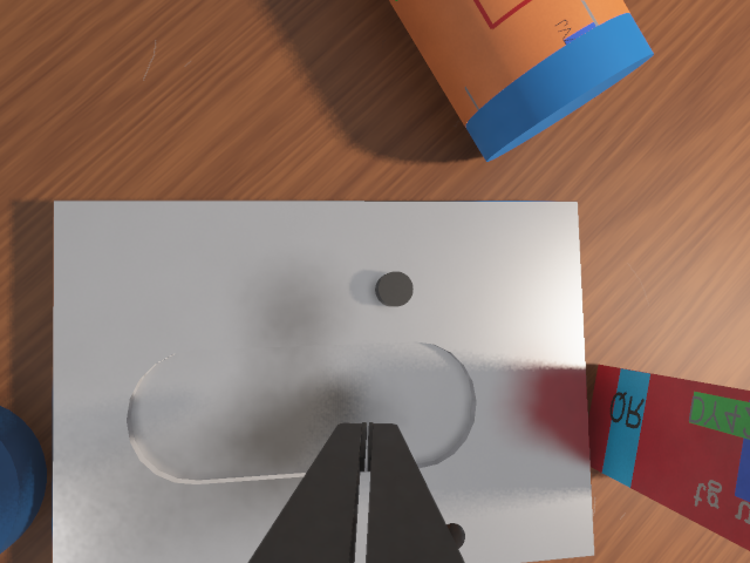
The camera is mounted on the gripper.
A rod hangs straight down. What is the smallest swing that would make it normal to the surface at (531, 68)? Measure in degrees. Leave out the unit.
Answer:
37
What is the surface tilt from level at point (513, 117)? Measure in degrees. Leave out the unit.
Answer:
60
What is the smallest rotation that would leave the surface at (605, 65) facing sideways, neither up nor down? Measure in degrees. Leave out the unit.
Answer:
88
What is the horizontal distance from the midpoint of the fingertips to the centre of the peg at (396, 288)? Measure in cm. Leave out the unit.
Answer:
4.3
